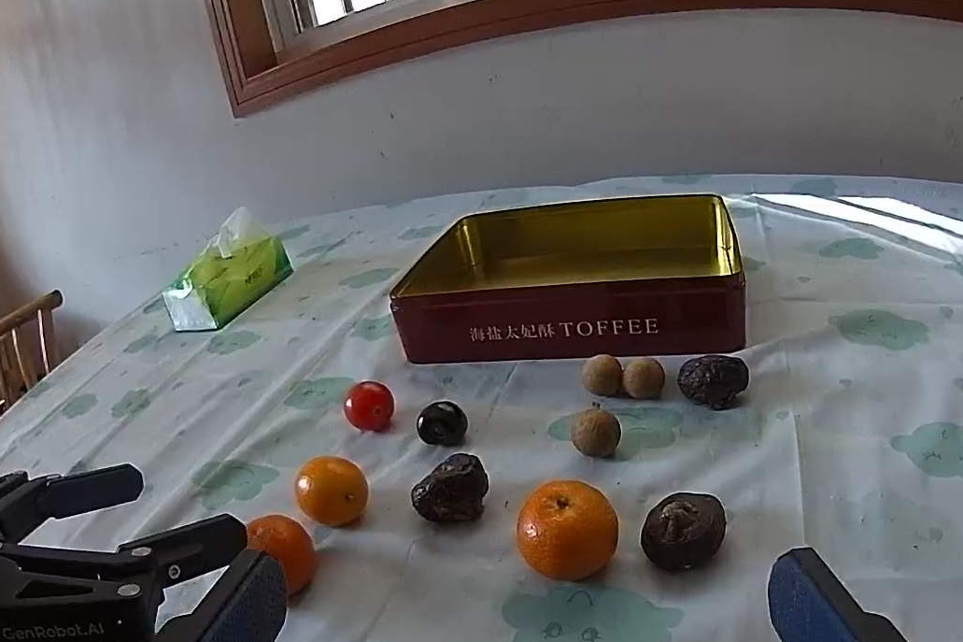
Input: Which would need the smaller protective sleeve, the orange near x=565, y=525 or the green tissue pack near x=243, y=259?
Output: The orange.
Input: If this photo were printed on thin paper and viewed from the back against a light, which side would the tangerine near x=279, y=537 be on, right or left?
Output: Right.
Input: Which would be less likely to stick out past the edges of a small coaster if placed on it, the green tissue pack near x=243, y=259 or the orange near x=565, y=525?
Output: The orange.
Input: Which would a tape measure from the camera show a bigger reading for, the orange near x=565, y=525 or the red tomato near x=368, y=403?
Output: The red tomato.
Input: If the green tissue pack near x=243, y=259 tows the orange near x=565, y=525 behind it, which way is the pair heading in the image, left or right?
Output: Left.
Input: Measuring in pixels up from the bottom edge of the photo, is the tangerine near x=279, y=537 at a greater height than the green tissue pack near x=243, y=259?
Output: No.
